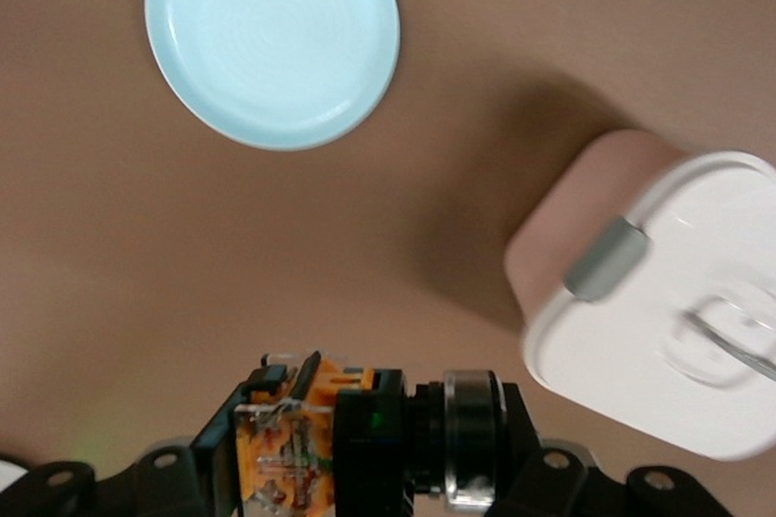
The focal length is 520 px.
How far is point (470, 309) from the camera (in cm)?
57.2
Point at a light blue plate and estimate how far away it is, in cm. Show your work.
Location: (273, 20)
Opposite edges: (147, 22), (398, 22)
Span in pixels = 398 − 147 = 251 px
Physical span ≈ 18.6 cm
Distance = focal length × physical span / span in pixels = 520 × 18.6 / 251 = 38.5 cm
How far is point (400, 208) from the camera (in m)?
0.50
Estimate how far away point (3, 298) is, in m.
0.48
